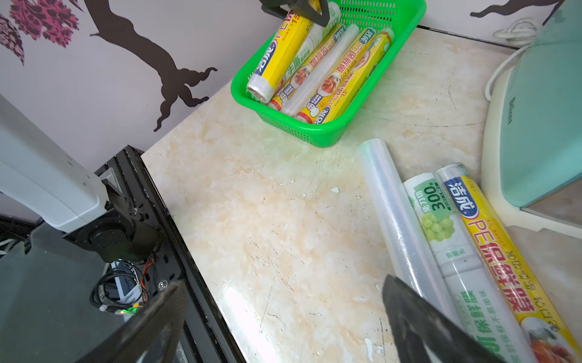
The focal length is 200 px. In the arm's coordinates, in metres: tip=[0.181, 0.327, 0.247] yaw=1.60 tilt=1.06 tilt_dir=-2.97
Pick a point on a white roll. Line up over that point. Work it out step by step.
White roll: pixel (409, 250)
Spot straight below the gripper: (325, 308)
Error right in the picture: about 0.113 m
Error up in the picture: about 0.058 m
Picture right, in the arm's axes = (cos(yaw), sin(yaw)) = (cos(1.60), sin(1.60)) = (-0.029, 1.000)
Picture up, in the arm's axes = (-sin(yaw), cos(yaw)) = (-1.000, -0.029)
Move = error right * picture right + error up * picture up = 0.113 * (-0.029, 1.000) + 0.058 * (-1.000, -0.029) = (-0.061, 0.111) m
New position = tip + move = (0.181, 0.327) + (-0.061, 0.111) = (0.120, 0.438) m
Length of the move = sqrt((-0.061)^2 + 0.111^2) = 0.127 m
Lined up to begin with (within 0.02 m)? 0.127 >= 0.02, so no
